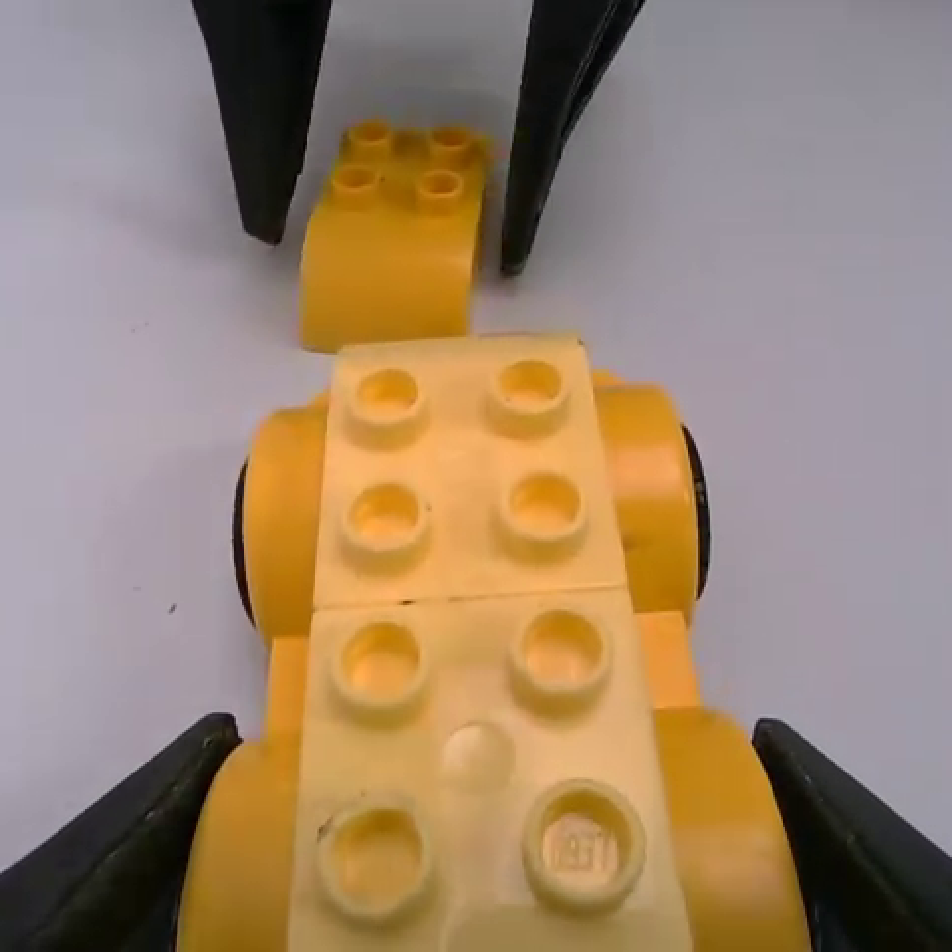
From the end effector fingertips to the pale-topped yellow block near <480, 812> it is 2.7cm.
